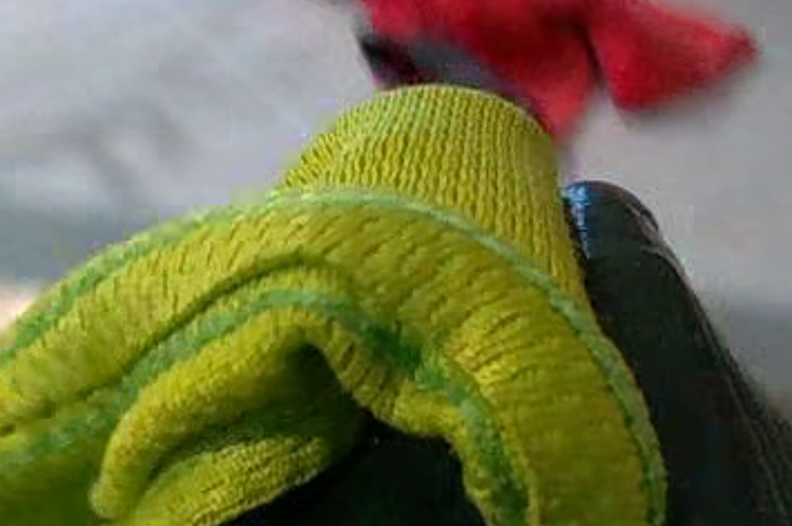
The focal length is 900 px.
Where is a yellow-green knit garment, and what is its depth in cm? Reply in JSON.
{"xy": [208, 364], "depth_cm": 5.4}
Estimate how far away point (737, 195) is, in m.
0.37
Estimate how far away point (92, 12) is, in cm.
47.3
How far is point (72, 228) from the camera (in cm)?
30.4
